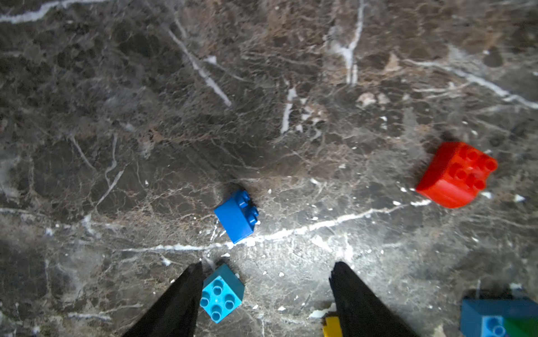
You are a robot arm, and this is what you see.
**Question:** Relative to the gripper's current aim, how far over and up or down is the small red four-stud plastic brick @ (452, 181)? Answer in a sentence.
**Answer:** The planar move that aligns the end effector with the small red four-stud plastic brick @ (452, 181) is 15.4 centimeters to the right and 0.6 centimeters up.

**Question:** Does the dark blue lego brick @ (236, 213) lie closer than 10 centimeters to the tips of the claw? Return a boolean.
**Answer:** True

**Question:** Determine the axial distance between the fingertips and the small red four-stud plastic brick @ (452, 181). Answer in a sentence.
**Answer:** Along the tool axis, the small red four-stud plastic brick @ (452, 181) sits beyond the tool tip by 6.9 centimeters.

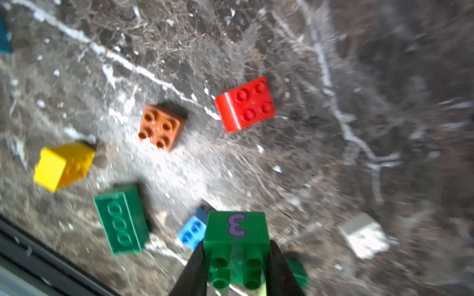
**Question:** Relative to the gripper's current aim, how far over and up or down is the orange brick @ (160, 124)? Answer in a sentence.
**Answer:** The planar move that aligns the end effector with the orange brick @ (160, 124) is 6.5 centimeters to the left and 4.3 centimeters up.

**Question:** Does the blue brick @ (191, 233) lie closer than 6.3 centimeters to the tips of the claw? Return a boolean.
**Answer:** False

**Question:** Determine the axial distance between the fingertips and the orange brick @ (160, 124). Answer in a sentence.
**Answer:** Along the tool axis, the orange brick @ (160, 124) sits beyond the tool tip by 7.5 centimeters.

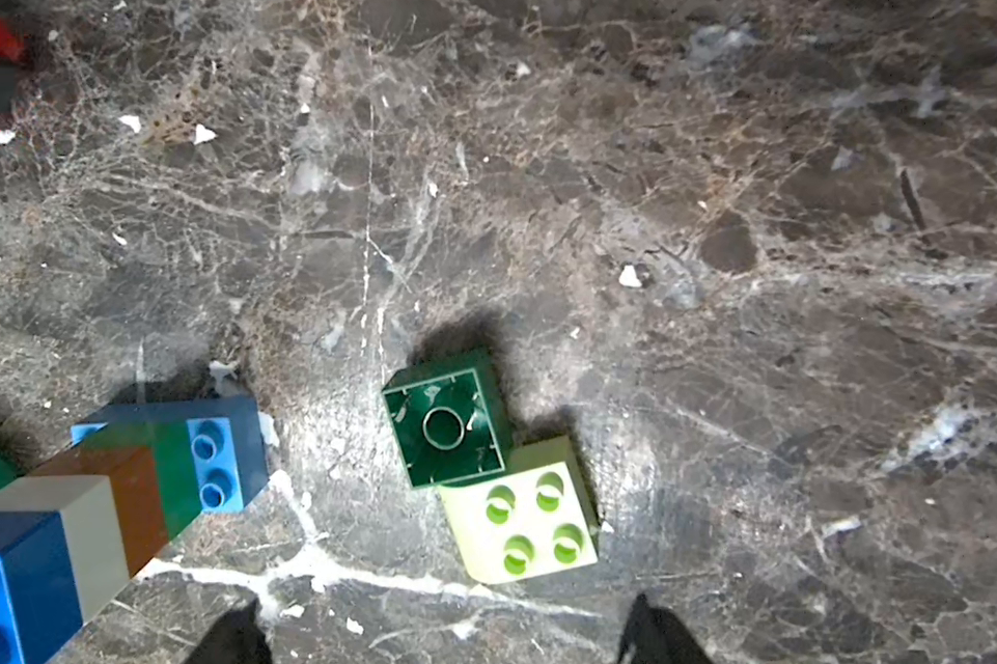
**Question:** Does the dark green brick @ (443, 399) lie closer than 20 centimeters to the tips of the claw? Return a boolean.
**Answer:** True

